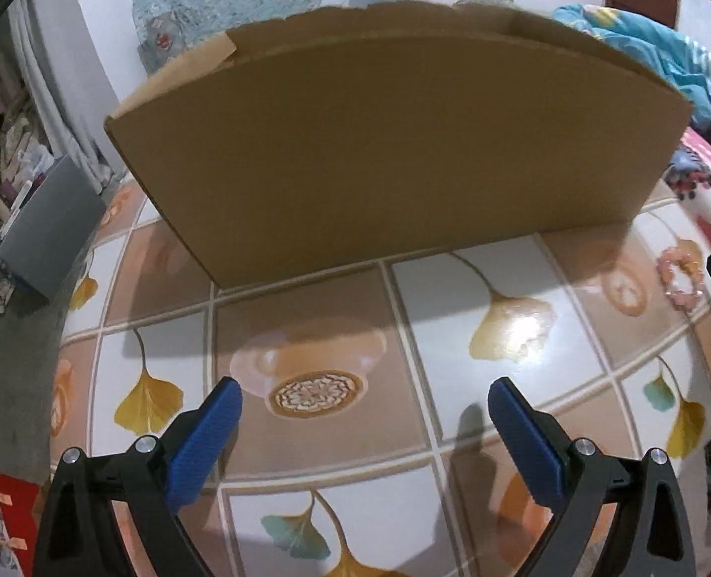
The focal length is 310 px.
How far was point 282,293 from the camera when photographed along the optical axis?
0.510 ft

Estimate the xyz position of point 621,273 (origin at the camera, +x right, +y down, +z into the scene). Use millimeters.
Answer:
(165, -11, 136)

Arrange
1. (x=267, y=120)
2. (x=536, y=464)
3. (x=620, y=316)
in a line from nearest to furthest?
(x=536, y=464)
(x=267, y=120)
(x=620, y=316)

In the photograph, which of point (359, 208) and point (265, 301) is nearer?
point (359, 208)

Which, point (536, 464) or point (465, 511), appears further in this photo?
point (465, 511)

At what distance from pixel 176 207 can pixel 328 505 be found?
0.14 metres

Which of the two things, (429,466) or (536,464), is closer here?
(536,464)

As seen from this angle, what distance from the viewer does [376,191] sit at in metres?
0.12

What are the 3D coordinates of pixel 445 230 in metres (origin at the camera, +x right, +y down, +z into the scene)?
(0.045, -0.029, 0.147)

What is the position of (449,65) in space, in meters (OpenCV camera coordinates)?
(0.029, -0.069, 0.073)

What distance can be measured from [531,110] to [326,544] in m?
0.19

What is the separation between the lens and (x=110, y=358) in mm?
143

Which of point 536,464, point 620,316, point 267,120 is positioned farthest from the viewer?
point 620,316

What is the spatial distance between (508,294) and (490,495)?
0.10 metres

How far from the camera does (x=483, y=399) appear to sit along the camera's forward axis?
0.12 m

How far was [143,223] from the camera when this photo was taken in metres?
0.21

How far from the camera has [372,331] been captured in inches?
5.46

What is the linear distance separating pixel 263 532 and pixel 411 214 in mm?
154

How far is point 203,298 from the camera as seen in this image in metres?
0.16

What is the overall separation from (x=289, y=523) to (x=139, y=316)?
15.0 cm

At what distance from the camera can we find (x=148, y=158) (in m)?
0.09

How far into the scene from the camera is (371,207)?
0.416ft

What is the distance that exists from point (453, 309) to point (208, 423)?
0.11 m
